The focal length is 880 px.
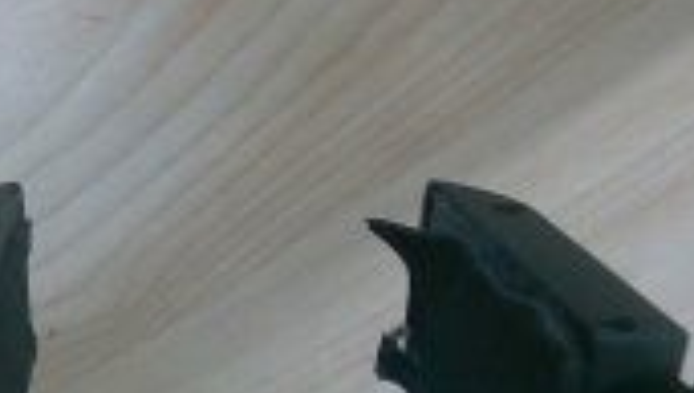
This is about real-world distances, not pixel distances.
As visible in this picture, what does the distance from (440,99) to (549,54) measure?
0.098ft

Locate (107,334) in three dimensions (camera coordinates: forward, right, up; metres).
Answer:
(0.198, -0.056, -0.032)

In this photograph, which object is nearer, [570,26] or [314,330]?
[314,330]

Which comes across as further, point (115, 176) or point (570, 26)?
point (570, 26)

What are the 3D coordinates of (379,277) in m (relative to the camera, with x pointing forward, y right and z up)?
(0.213, 0.007, -0.019)

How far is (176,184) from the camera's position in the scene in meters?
0.210

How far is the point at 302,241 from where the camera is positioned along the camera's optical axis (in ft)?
0.696

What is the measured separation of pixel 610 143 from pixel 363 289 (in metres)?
0.071

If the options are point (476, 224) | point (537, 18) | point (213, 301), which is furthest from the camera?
point (537, 18)

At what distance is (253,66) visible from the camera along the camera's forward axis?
220 millimetres

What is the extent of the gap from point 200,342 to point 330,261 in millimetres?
36

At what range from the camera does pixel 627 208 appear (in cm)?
22.9

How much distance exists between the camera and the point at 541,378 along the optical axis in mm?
87

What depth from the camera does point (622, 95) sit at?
23.5 centimetres

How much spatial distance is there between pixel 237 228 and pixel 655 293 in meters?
0.100

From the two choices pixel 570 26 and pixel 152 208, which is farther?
pixel 570 26

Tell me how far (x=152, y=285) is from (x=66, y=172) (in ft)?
0.114

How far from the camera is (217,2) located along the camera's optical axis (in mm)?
222

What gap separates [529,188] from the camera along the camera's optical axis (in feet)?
0.739

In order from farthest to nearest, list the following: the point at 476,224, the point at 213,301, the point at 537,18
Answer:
the point at 537,18 → the point at 213,301 → the point at 476,224

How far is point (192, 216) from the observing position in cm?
20.9

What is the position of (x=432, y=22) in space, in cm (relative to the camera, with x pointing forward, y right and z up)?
(23.1, 2.0, 4.3)

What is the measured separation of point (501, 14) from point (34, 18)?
116mm
